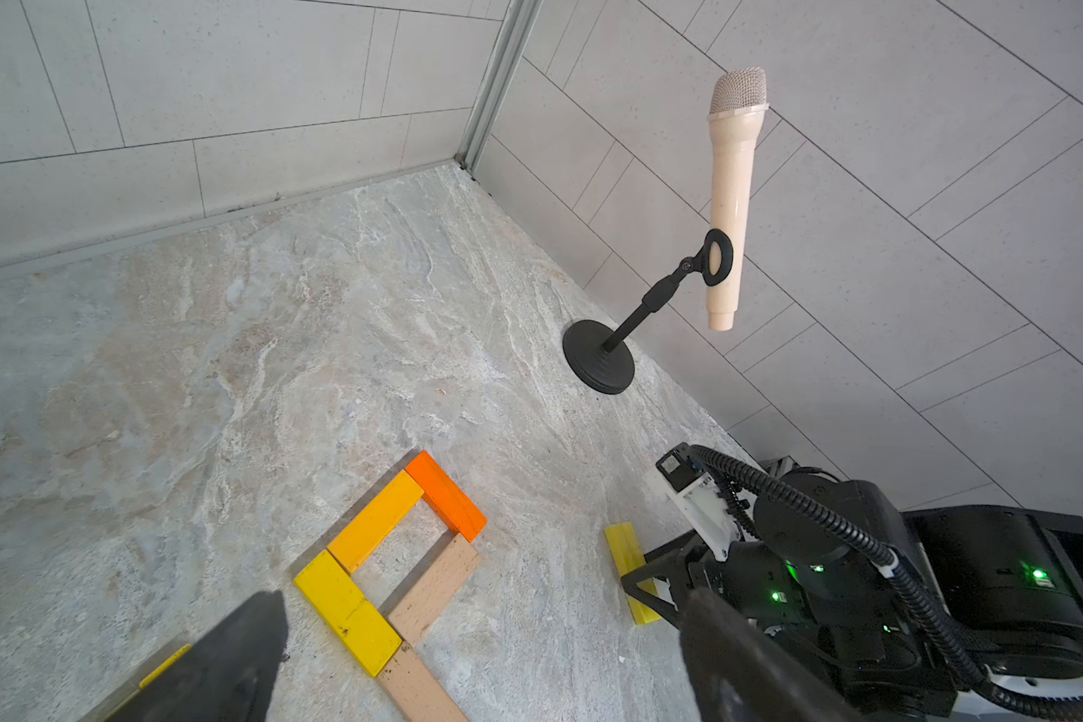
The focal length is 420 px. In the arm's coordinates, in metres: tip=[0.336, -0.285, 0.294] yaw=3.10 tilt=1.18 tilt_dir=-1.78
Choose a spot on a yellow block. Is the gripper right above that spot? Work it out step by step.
Yellow block: pixel (323, 583)
Spot straight below the gripper: (335, 686)
Error right in the image ≈ -0.022 m
Error up in the image ≈ 0.059 m
Image right, in the arm's axes = (cos(yaw), sin(yaw)) = (cos(3.10), sin(3.10)) = (-0.999, 0.042)
Image up, in the arm's axes = (-sin(yaw), cos(yaw)) = (-0.042, -0.999)
Move = error right * image right + error up * image up = -0.022 * (-0.999, 0.042) + 0.059 * (-0.042, -0.999) = (0.019, -0.060) m
New position = tip + move = (0.336, -0.285) + (0.019, -0.060) = (0.355, -0.345) m
Distance to move = sqrt(0.019^2 + (-0.060)^2) = 0.063 m
Lined up (within 0.02 m)? 0.063 >= 0.02, so no
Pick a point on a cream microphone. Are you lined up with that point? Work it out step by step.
Cream microphone: pixel (739, 91)
Spot straight below the gripper: (335, 686)
Error right in the image ≈ 0.227 m
Error up in the image ≈ 0.386 m
Image right, in the arm's axes = (cos(yaw), sin(yaw)) = (cos(3.10), sin(3.10)) = (-0.999, 0.042)
Image up, in the arm's axes = (-sin(yaw), cos(yaw)) = (-0.042, -0.999)
Move = error right * image right + error up * image up = 0.227 * (-0.999, 0.042) + 0.386 * (-0.042, -0.999) = (-0.243, -0.376) m
New position = tip + move = (0.336, -0.285) + (-0.243, -0.376) = (0.093, -0.661) m
Distance to move = sqrt((-0.243)^2 + (-0.376)^2) = 0.448 m
Lined up (within 0.02 m)? 0.448 >= 0.02, so no
